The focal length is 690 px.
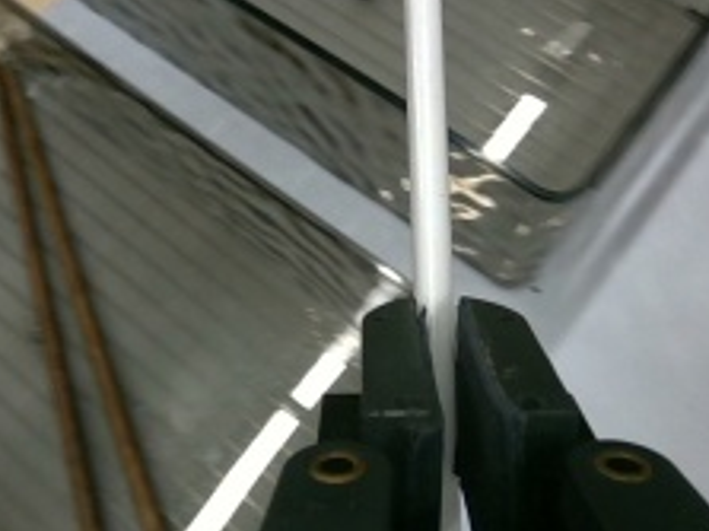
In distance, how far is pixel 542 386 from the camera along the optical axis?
0.255ft

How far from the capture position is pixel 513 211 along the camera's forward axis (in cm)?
19.9

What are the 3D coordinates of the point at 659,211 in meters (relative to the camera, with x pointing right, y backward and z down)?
(0.117, -0.260, -0.021)

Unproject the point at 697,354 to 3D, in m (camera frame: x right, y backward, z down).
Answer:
(0.123, -0.240, 0.032)

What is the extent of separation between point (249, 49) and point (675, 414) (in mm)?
191

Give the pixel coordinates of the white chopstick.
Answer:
(424, 119)

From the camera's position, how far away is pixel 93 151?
0.925 feet

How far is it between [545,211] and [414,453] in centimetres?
12.9

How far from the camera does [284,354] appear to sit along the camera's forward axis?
247 millimetres

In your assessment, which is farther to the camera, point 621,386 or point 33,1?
point 33,1

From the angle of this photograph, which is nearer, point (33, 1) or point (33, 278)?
point (33, 278)

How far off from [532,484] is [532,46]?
0.250 metres

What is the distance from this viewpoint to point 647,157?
10.58 inches

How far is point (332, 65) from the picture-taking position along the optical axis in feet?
0.665

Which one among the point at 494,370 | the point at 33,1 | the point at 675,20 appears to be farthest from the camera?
the point at 33,1

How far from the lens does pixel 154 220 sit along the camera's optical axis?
270 mm

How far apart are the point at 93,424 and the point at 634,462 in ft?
0.701

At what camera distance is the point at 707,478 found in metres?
0.224
